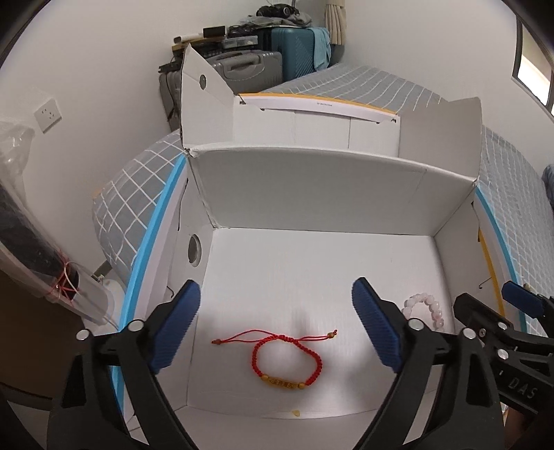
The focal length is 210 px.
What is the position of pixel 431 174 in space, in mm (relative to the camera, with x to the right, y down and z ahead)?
(162, -56, 173)

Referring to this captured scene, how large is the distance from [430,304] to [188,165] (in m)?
0.312

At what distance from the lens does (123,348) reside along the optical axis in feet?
0.172

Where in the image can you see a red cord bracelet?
[287, 360]

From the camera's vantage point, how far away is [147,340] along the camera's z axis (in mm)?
61

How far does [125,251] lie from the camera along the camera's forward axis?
0.256 meters

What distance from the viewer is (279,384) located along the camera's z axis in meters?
0.162

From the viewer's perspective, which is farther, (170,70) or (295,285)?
(170,70)

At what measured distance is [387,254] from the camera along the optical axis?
246 millimetres

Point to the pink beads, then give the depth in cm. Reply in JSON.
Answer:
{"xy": [424, 304], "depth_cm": 20.3}

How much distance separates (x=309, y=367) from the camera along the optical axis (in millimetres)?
173

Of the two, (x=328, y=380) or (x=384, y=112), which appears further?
(x=384, y=112)

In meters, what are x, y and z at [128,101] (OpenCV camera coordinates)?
(-0.522, -0.448, 0.522)

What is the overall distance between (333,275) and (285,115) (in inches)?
11.56

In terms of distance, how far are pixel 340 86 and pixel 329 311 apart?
820mm

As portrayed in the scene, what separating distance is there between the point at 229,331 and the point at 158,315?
0.138 meters

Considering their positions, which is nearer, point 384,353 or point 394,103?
point 384,353

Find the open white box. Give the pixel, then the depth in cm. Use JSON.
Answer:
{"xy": [311, 194], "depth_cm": 21.2}

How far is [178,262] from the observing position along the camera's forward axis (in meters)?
0.163

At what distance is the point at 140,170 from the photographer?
33.3 centimetres
